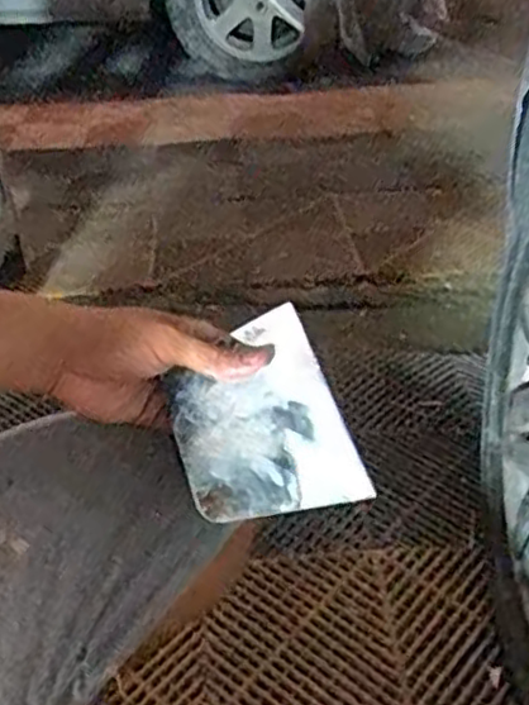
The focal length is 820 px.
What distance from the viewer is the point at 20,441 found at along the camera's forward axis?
544 mm

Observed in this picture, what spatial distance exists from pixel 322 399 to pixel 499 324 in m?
0.473

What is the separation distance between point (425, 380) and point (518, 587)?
1.363 feet

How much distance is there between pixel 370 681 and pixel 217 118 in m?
1.705

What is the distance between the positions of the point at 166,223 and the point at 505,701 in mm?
1188

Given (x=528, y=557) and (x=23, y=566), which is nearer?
(x=23, y=566)

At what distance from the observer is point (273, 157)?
2.054 meters

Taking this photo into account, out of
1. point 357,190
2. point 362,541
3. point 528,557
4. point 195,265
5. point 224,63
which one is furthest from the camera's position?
point 224,63

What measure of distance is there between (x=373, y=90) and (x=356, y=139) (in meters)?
0.190

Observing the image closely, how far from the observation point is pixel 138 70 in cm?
245.2

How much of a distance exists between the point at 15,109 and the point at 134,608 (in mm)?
2114

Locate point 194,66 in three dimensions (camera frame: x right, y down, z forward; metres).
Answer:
(-0.213, -0.856, 2.451)

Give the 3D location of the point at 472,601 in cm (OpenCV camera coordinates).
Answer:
(21.6, 26.0, 86.5)

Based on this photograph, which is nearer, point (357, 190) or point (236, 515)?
point (236, 515)

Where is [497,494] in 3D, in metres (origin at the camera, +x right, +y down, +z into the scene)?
(0.249, 0.153, 0.895)

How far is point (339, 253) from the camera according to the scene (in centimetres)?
159.6

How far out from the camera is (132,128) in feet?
7.248

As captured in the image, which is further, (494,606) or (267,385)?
(494,606)

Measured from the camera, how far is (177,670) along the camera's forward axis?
82.7cm

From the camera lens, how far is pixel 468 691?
0.800m

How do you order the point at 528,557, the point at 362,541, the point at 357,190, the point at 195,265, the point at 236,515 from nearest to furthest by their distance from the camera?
the point at 236,515 → the point at 528,557 → the point at 362,541 → the point at 195,265 → the point at 357,190

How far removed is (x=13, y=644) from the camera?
0.459 meters

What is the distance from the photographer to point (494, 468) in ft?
2.999
